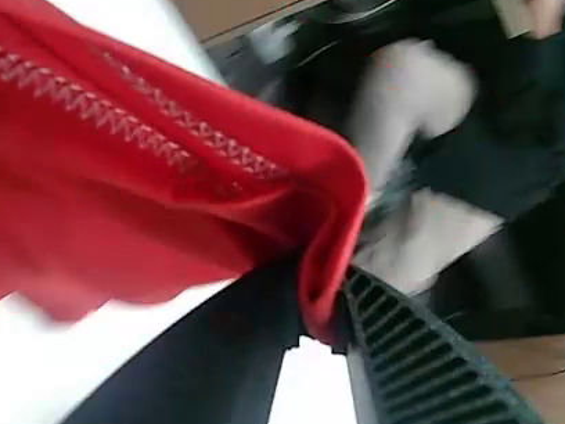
Q: Pick the farther one: point 531,222 or point 402,327.
a: point 402,327
b: point 531,222
A: b
Q: What's the difference between how far point 439,119 is and how far point 155,46 is from the camera?
a: 1.02 m
b: 1.72 m
A: a
Q: What depth does the camera see point 396,420 at?
a: 0.09 m
b: 0.16 m
A: a
Q: Quick one: depth of point 499,197?
a: 2.12 m
b: 1.40 m
A: b
Q: Looking at this photo, what's the depth of point 439,25?
a: 0.15 m
b: 0.31 m
c: 0.68 m
d: 1.46 m
A: d
